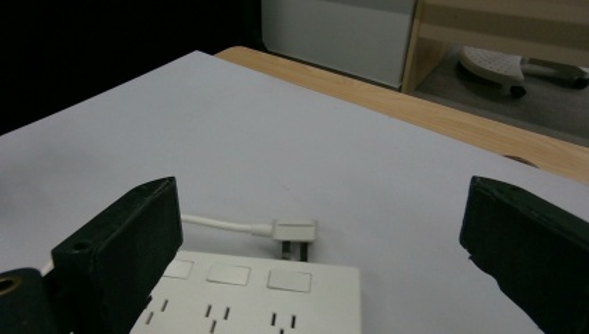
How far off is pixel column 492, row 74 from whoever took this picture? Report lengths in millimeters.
1500 millimeters
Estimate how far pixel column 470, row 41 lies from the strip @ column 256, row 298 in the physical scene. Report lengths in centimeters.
140.3 centimeters
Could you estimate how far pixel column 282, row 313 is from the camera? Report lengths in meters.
0.192 meters
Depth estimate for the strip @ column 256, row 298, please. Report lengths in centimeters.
20.1 centimeters
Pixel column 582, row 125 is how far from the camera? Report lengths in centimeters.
128.6 centimeters
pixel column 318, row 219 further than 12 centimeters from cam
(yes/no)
Yes
